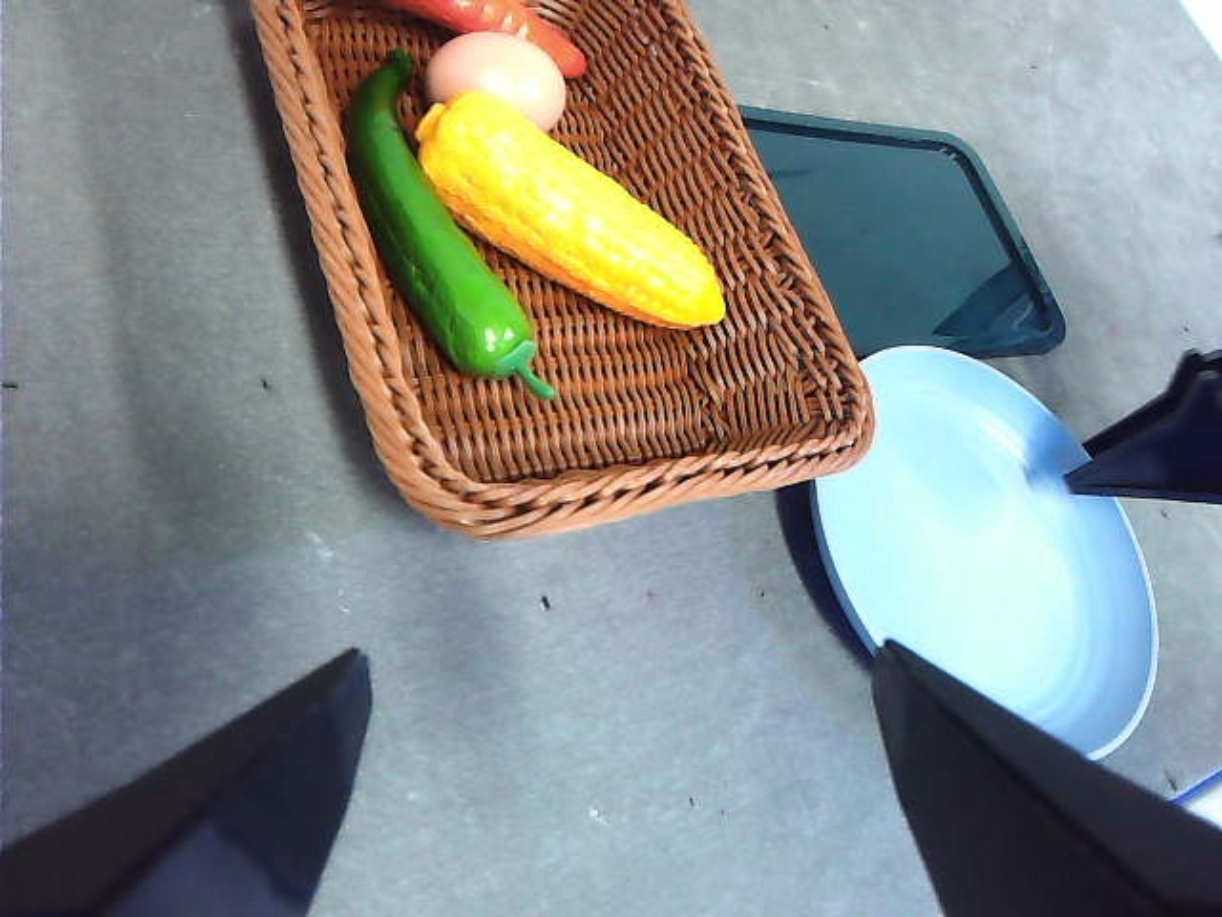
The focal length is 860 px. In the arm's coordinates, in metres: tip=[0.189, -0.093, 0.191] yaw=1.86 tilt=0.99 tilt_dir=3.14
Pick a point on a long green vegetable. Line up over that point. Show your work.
Long green vegetable: at (432, 232)
Going straight down, the gripper lands at: (397, 855)
Gap right in the picture ≈ -0.026 m (measured parallel to the ground, though from here the point appears right of the landing spot)
Gap up in the picture ≈ 0.194 m
Picture right, in the arm's axes = (cos(yaw), sin(yaw)) = (cos(1.86), sin(1.86)) = (-0.285, 0.958)
Picture up, in the arm's axes = (-sin(yaw), cos(yaw)) = (-0.958, -0.285)
Move = gap right · picture right + gap up · picture up = -0.026 · (-0.285, 0.958) + 0.194 · (-0.958, -0.285) = (-0.178, -0.080) m
Target = tip + move = (0.189, -0.093) + (-0.178, -0.080) = (0.011, -0.173) m
Distance to move = √((-0.178)² + (-0.080)²) = 0.195 m
Lined up already (within 0.02 m)? 0.195 ≥ 0.02, so no
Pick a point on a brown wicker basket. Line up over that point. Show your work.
Brown wicker basket: at (573, 501)
Going straight down, the gripper lands at: (397, 855)
Gap right in the picture ≈ 0.028 m
Gap up in the picture ≈ 0.091 m
Picture right, in the arm's axes = (cos(yaw), sin(yaw)) = (cos(1.86), sin(1.86)) = (-0.285, 0.958)
Picture up, in the arm's axes = (-sin(yaw), cos(yaw)) = (-0.958, -0.285)
Move = gap right · picture right + gap up · picture up = 0.028 · (-0.285, 0.958) + 0.091 · (-0.958, -0.285) = (-0.095, 0.001) m
Target = tip + move = (0.189, -0.093) + (-0.095, 0.001) = (0.094, -0.092) m
Distance to move = √((-0.095)² + 0.001²) = 0.095 m
Lined up already (within 0.02 m)? 0.095 ≥ 0.02, so no
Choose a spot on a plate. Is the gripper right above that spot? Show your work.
Plate: at (974, 537)
Going straight down, the gripper lands at: (397, 855)
Gap right in the picture ≈ 0.256 m
Gap up in the picture ≈ 0.154 m
Picture right, in the arm's axes = (cos(yaw), sin(yaw)) = (cos(1.86), sin(1.86)) = (-0.285, 0.958)
Picture up, in the arm's axes = (-sin(yaw), cos(yaw)) = (-0.958, -0.285)
Move = gap right · picture right + gap up · picture up = 0.256 · (-0.285, 0.958) + 0.154 · (-0.958, -0.285) = (-0.220, 0.201) m
Target = tip + move = (0.189, -0.093) + (-0.220, 0.201) = (-0.031, 0.108) m
Distance to move = √((-0.220)² + 0.201²) = 0.298 m
Lined up (within 0.02 m)? 0.298 ≥ 0.02, so no
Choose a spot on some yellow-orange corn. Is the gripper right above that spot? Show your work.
Yellow-orange corn: at (568, 211)
Going straight down, the gripper lands at: (397, 855)
Gap right in the picture ≈ 0.021 m
Gap up in the picture ≈ 0.215 m
Picture right, in the arm's axes = (cos(yaw), sin(yaw)) = (cos(1.86), sin(1.86)) = (-0.285, 0.958)
Picture up, in the arm's axes = (-sin(yaw), cos(yaw)) = (-0.958, -0.285)
Move = gap right · picture right + gap up · picture up = 0.021 · (-0.285, 0.958) + 0.215 · (-0.958, -0.285) = (-0.212, -0.041) m
Target = tip + move = (0.189, -0.093) + (-0.212, -0.041) = (-0.023, -0.134) m
Distance to move = √((-0.212)² + (-0.041)²) = 0.216 m
Lined up (within 0.02 m)? 0.216 ≥ 0.02, so no
